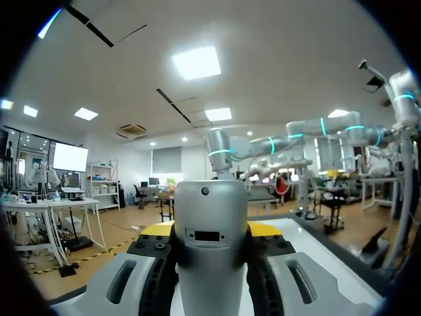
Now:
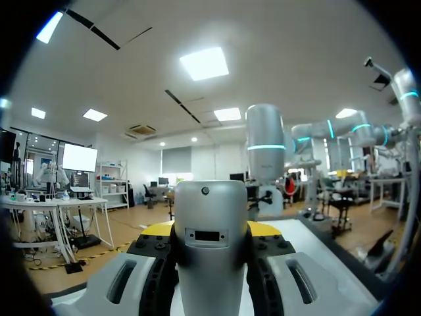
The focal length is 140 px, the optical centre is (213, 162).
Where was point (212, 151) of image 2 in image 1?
[203, 151]
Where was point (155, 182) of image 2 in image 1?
[146, 182]
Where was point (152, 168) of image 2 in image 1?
[143, 169]
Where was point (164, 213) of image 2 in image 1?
[155, 214]
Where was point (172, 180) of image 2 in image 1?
[163, 180]
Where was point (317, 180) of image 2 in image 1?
[308, 180]
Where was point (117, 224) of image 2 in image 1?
[108, 226]
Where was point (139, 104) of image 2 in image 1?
[130, 103]
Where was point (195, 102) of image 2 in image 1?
[186, 101]
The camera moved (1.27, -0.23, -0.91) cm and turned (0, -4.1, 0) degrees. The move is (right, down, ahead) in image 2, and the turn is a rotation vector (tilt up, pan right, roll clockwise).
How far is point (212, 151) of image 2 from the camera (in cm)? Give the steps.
Match in image 1: (203, 151)
Lens distortion: small
Corrected for the turn = (203, 151) rotated by (0, 4.1, 0) degrees = (213, 151)
Disparity in x = 213 - 212 = 1 px, too small to triangulate
Depth ~ 525.7 cm
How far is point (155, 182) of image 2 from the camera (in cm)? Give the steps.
Match in image 1: (146, 182)
Lens distortion: too large to triangulate
Depth ~ 549.2 cm
